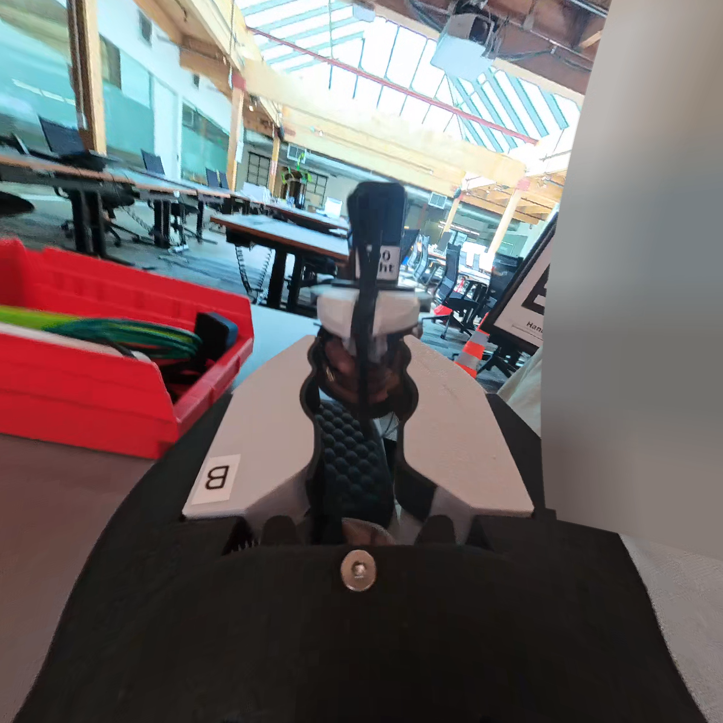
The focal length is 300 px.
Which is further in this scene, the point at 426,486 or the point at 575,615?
the point at 426,486

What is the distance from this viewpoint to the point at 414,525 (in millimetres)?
269

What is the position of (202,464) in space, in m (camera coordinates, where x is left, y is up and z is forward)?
(0.037, -0.024, 0.071)

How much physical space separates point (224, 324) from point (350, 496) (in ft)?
0.831

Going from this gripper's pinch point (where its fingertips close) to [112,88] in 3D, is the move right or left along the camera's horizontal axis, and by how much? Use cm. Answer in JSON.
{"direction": "left", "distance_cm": 349.7}

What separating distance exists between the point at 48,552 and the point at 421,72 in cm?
647.1

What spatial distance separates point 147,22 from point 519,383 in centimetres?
753.2

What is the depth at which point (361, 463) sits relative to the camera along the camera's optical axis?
0.300 metres

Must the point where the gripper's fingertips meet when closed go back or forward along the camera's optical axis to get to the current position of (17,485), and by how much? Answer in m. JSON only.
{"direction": "forward", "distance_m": 0.072}

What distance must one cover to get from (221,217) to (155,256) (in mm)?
2304

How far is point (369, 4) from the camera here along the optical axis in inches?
118.28

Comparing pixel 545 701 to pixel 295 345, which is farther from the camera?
pixel 295 345

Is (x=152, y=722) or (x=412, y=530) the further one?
(x=412, y=530)

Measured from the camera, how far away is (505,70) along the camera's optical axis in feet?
10.942

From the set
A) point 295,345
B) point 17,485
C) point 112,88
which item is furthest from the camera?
point 112,88

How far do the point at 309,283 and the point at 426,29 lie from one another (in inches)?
111.48

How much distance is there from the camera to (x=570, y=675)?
3.9 cm

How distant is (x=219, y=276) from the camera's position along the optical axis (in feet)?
10.992

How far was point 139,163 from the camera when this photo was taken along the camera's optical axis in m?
4.641

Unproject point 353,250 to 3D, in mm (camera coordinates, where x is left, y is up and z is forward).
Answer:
(8, 99, 271)

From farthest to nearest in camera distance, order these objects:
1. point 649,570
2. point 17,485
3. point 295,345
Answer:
point 17,485
point 649,570
point 295,345

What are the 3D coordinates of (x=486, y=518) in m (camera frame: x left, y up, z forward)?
(-0.025, -0.031, 0.061)

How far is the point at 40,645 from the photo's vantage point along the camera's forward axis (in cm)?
15.1

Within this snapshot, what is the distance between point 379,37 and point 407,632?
20.298 ft

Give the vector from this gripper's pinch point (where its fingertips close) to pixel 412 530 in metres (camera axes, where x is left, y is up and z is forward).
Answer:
(-0.046, -0.158, 0.122)

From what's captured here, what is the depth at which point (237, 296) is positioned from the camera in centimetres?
40.1

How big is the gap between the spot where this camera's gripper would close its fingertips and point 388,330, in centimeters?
2.0
